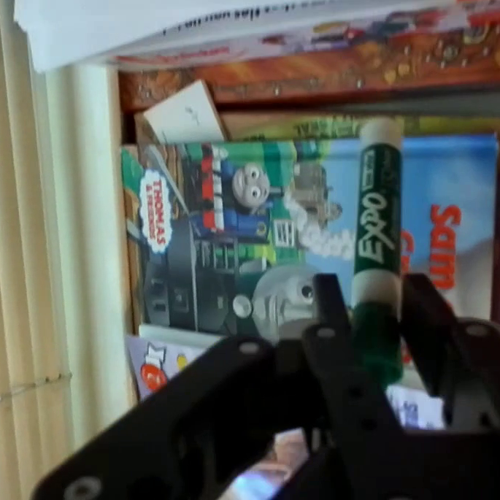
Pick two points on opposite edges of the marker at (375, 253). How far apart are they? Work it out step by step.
Real size ≈ 1.5 cm
Edge pixels: (354, 253), (400, 253)
Size in pixels = 400 - 354 = 46 px
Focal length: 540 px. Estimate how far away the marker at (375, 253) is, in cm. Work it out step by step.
Distance = focal length * real size / size in pixels = 540 * 1.5 / 46 = 17.6 cm
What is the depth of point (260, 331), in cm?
34.0
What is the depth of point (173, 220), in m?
0.360
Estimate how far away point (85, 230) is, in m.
0.391
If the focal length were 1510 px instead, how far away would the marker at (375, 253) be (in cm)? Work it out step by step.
Distance = focal length * real size / size in pixels = 1510 * 1.5 / 46 = 49.2 cm
